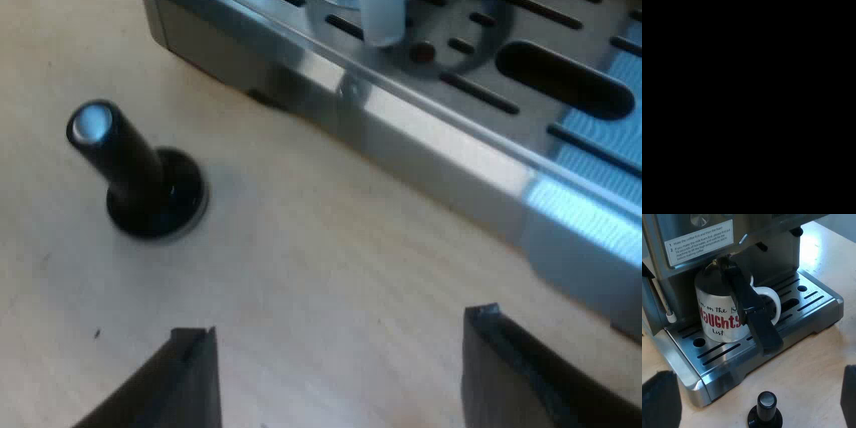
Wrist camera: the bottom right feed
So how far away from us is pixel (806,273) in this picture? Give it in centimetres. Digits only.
55

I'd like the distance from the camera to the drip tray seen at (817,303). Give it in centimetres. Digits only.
48

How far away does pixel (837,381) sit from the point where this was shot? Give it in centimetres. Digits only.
43

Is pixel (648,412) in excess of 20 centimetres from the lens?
No.

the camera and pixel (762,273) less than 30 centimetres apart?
No.

